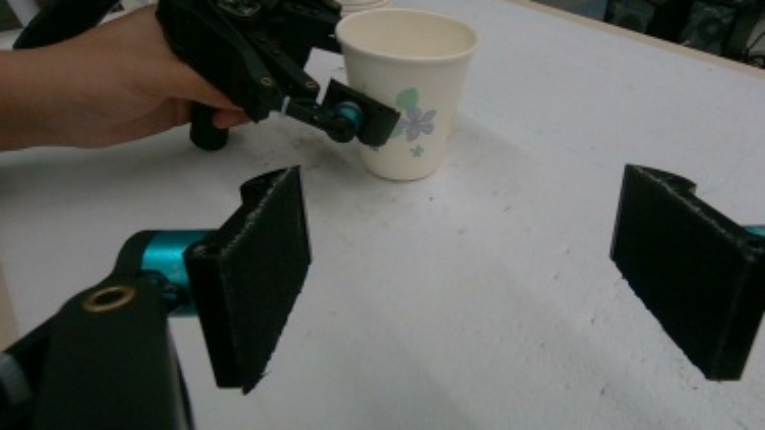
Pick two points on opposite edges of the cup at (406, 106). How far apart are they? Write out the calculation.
Physical span ≈ 10.2 cm
Endpoints: (406, 9), (406, 180)
Span in the image = 180 - 9 = 171 px
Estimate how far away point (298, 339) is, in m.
0.19
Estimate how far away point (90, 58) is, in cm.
22.1
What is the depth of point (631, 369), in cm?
18.0
